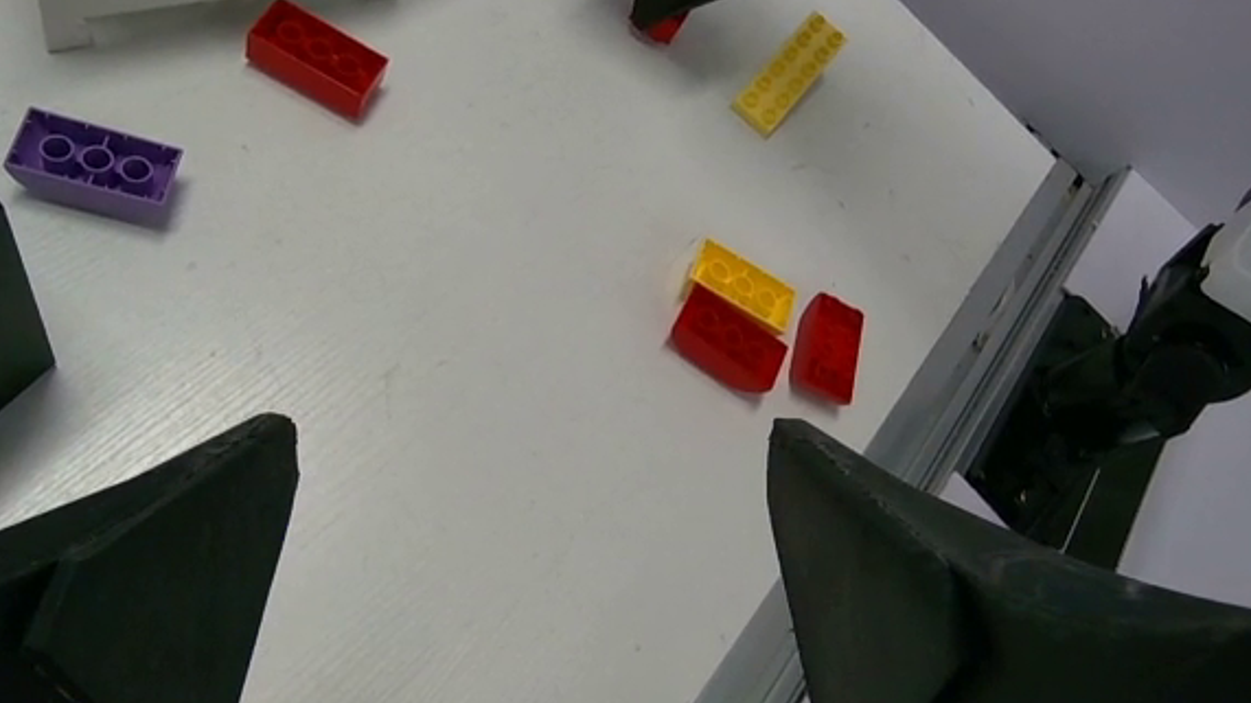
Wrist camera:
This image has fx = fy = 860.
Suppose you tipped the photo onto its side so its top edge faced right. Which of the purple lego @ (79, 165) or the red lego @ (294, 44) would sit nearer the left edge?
the purple lego

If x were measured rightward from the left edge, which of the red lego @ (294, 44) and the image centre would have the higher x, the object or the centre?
the centre

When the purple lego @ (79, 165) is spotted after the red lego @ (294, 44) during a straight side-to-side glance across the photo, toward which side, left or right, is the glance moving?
left

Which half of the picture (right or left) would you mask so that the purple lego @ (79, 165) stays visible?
right

